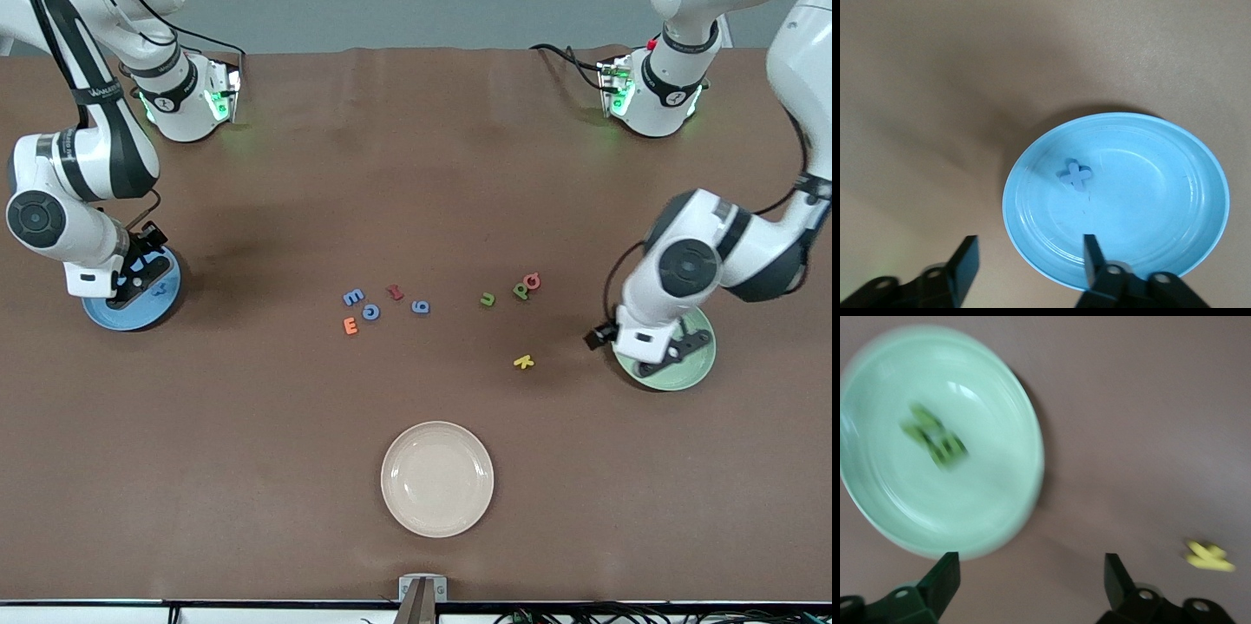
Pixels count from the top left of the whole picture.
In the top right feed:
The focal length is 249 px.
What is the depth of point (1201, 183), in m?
0.214
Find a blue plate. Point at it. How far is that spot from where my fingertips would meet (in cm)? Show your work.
Where the fingertips would meet: at (1030, 245), depth ≈ 16.4 cm
Blue plate: at (1174, 211), depth ≈ 23.7 cm
Forward = object depth − fingertip depth = 23.7 − 16.4 = 7.3 cm
Right of the fingertips ≈ 13.3 cm
Down from the fingertips ≈ -0.6 cm
Total distance = √(forward² + right² + down²) = √(7.3² + 13.3² + (-0.6)²) = 15.2 cm
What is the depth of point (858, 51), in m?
0.211
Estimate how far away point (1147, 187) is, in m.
0.231
